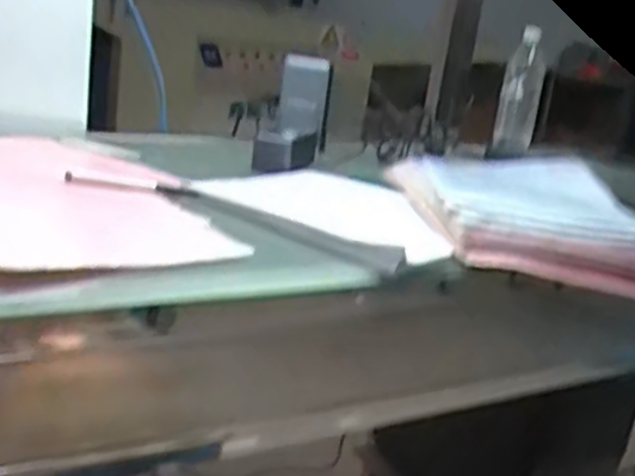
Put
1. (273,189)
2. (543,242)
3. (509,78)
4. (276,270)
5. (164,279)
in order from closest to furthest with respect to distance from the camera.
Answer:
(164,279)
(276,270)
(543,242)
(273,189)
(509,78)

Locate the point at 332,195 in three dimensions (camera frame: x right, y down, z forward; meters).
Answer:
(0.018, -0.051, 0.928)

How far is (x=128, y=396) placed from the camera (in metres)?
0.61

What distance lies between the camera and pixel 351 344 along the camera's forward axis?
70.2 cm

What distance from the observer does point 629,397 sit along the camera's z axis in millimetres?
1151

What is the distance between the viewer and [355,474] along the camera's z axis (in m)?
1.52

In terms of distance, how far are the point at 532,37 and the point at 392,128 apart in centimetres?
35.6

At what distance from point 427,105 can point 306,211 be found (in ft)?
1.68

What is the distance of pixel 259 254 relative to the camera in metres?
0.65

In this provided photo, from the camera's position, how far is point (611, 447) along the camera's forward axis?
1177 millimetres

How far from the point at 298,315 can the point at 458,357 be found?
0.611 feet

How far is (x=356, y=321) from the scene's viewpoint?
0.69 meters

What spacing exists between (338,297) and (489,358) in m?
0.19

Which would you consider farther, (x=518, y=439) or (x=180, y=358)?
(x=518, y=439)

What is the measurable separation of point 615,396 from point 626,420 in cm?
5.4

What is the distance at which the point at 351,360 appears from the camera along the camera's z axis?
71.2cm

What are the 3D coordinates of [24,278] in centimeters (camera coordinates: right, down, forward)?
(-19.9, 2.8, 52.6)

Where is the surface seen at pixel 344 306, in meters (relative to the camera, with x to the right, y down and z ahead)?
(0.024, 0.060, 0.680)

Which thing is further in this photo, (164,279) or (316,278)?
(316,278)

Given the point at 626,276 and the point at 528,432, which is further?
the point at 528,432

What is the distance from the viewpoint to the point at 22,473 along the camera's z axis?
1.789 feet

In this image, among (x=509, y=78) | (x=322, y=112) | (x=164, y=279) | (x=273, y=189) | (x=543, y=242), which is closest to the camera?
(x=164, y=279)

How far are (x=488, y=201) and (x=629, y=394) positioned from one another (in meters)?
0.52
